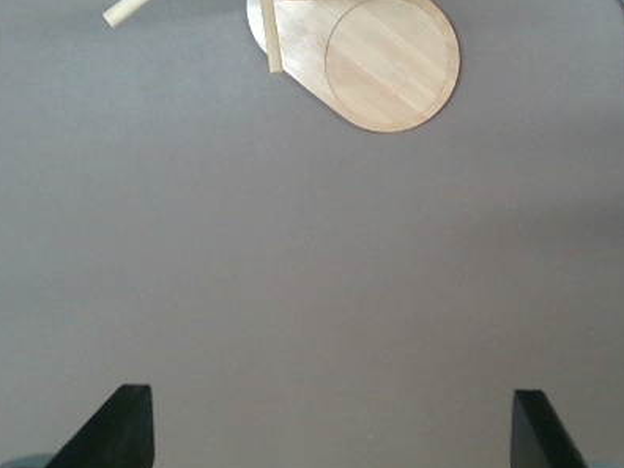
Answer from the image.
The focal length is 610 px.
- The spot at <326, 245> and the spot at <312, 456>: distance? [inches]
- About 9.4 inches.
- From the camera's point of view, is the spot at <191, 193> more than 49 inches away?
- No.
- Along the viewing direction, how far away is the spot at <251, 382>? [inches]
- About 26.6 inches.
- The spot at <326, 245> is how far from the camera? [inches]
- About 24.8 inches.
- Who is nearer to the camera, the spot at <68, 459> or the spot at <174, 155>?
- The spot at <68, 459>.
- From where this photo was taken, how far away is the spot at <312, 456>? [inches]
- About 27.1 inches.
